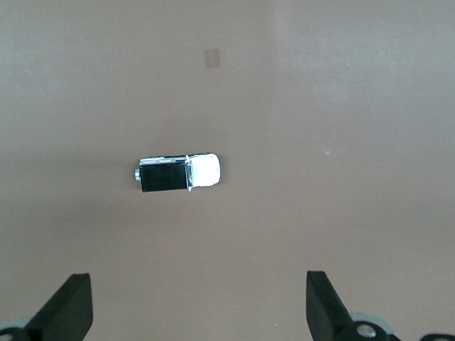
Q: Given the gripper's current pointing direction, how far ahead of the fingertips is the jeep at 179,174, in millimeters?
A: 393 mm.
Q: Looking at the image, is the jeep at 179,174 situated on the gripper's left or right?
A: Left.
